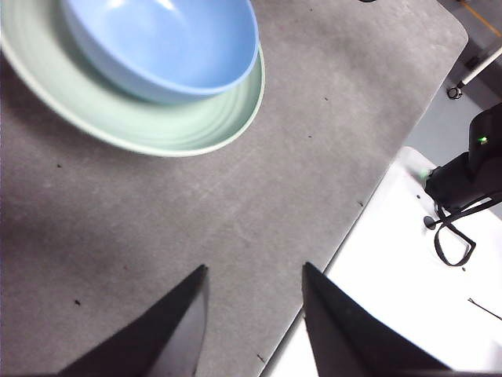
Which side of the blue bowl at x=169, y=51 would you tap to send it toward the middle of the picture, left or right?
=> left
Pushing it away from the image centre, which direction does the blue bowl at x=169, y=51 go: right or left?
=> left
With the camera turning leftward, would whatever is at the centre of the current view leave the shot earlier or later than the green plate at x=39, y=46?
=> earlier
